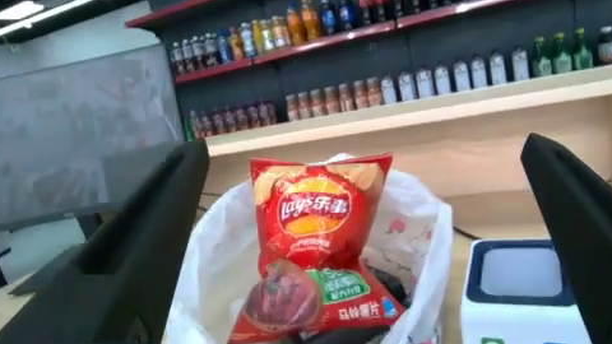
Q1. How much farther off is pixel (22, 136) than the scanner at (520, 312)?
A1. approx. 46.7 cm

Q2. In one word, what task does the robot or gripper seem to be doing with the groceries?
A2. bagging

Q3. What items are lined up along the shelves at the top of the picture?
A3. bottled drinks

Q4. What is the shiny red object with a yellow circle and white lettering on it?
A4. a bag of Lay's chips

